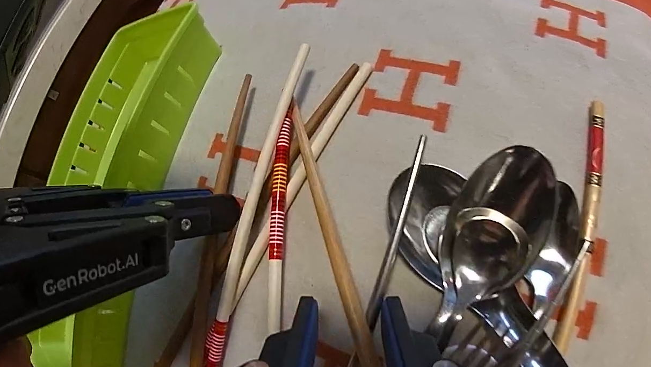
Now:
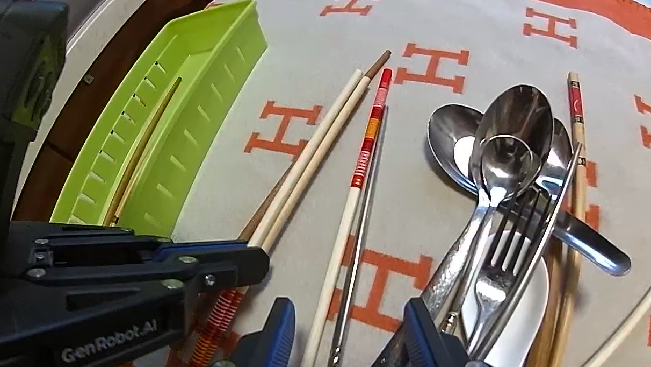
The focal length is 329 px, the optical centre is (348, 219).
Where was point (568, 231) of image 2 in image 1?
[541, 362]
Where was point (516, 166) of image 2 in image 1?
[495, 268]
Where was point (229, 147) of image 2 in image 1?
hidden
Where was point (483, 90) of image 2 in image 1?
[472, 126]
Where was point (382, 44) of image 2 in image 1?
[348, 52]
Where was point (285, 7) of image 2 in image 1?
out of view
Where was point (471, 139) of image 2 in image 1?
[445, 213]
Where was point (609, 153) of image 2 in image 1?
[626, 219]
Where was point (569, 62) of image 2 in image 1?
[593, 80]
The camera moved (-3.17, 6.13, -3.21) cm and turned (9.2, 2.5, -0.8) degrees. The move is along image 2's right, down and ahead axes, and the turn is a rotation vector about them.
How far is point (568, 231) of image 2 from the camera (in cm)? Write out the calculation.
Match in image 1: (541, 362)
Lens distortion: too large to triangulate
Estimated depth ≈ 11.8 cm
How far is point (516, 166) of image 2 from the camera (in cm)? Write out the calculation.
Match in image 1: (495, 268)
Lens distortion: too large to triangulate
Estimated depth ≈ 14.5 cm
